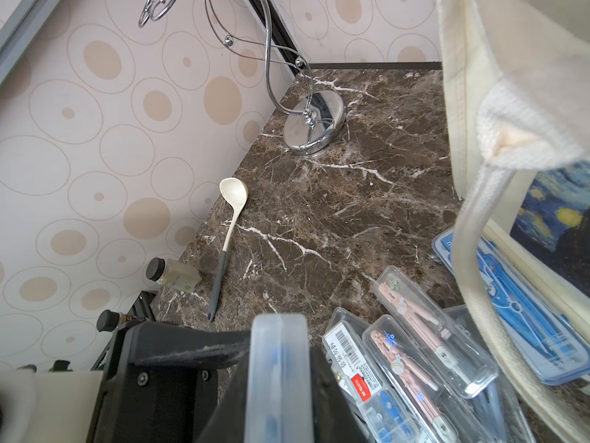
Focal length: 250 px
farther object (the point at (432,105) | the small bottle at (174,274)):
The small bottle at (174,274)
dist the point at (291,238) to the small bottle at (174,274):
10 in
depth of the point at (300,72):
26 in
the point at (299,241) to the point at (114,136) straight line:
17 in
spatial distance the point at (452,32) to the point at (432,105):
13 in
